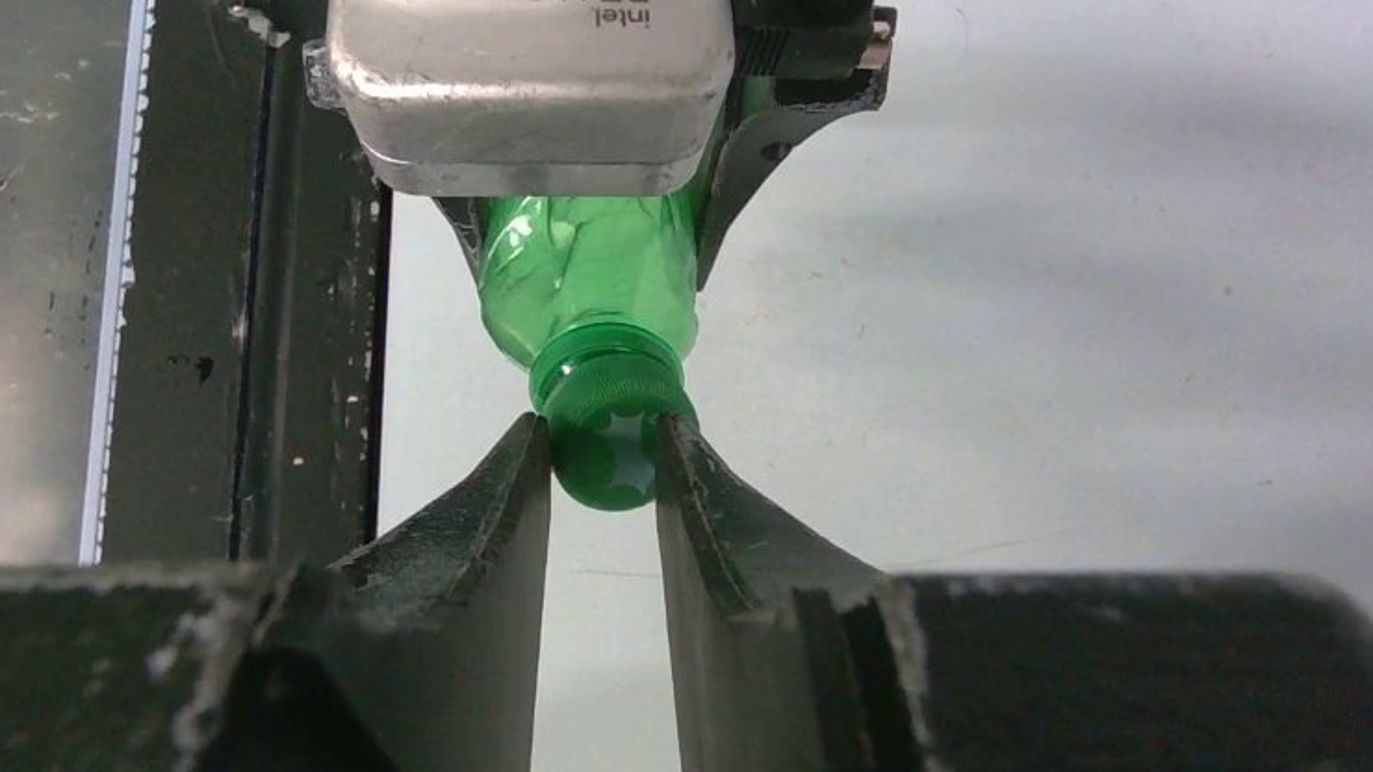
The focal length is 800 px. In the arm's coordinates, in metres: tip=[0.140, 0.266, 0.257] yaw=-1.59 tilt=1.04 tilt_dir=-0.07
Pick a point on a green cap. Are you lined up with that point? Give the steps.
Green cap: pixel (605, 372)
Spot straight below the gripper: (598, 428)
Gap right in the picture: about 0.002 m
Gap up in the picture: about 0.010 m
Picture right, in the arm's axes = (cos(yaw), sin(yaw)) = (cos(-1.59), sin(-1.59)) = (-0.019, -1.000)
Picture up, in the arm's axes = (-sin(yaw), cos(yaw)) = (1.000, -0.019)
Move = gap right * picture right + gap up * picture up = 0.002 * (-0.019, -1.000) + 0.010 * (1.000, -0.019) = (0.010, -0.002) m
New position = tip + move = (0.140, 0.266) + (0.010, -0.002) = (0.150, 0.264) m
Length of the move = sqrt(0.010^2 + (-0.002)^2) = 0.010 m
Lined up (within 0.02 m)? 0.010 < 0.02, so yes
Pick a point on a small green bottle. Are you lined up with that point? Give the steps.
Small green bottle: pixel (589, 257)
Spot straight below the gripper: (598, 428)
Gap right in the picture: about -0.001 m
Gap up in the picture: about 0.039 m
Picture right, in the arm's axes = (cos(yaw), sin(yaw)) = (cos(-1.59), sin(-1.59)) = (-0.019, -1.000)
Picture up, in the arm's axes = (-sin(yaw), cos(yaw)) = (1.000, -0.019)
Move = gap right * picture right + gap up * picture up = -0.001 * (-0.019, -1.000) + 0.039 * (1.000, -0.019) = (0.039, 0.000) m
New position = tip + move = (0.140, 0.266) + (0.039, 0.000) = (0.179, 0.266) m
Length of the move = sqrt(0.039^2 + 0.000^2) = 0.039 m
Lined up (within 0.02 m)? 0.039 >= 0.02, so no
